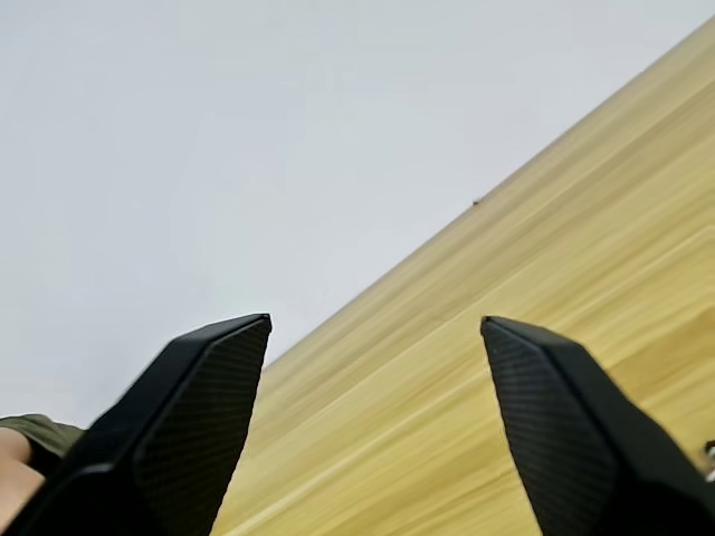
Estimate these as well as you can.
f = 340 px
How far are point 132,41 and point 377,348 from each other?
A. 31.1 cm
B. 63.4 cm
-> B. 63.4 cm
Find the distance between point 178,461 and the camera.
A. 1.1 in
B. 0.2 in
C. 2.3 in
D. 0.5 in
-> C. 2.3 in
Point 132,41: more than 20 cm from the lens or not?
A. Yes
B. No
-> A. Yes
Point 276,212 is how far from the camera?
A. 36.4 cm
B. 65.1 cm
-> B. 65.1 cm
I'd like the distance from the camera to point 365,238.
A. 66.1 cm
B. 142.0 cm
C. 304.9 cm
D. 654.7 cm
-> A. 66.1 cm
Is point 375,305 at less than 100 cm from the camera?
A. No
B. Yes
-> B. Yes
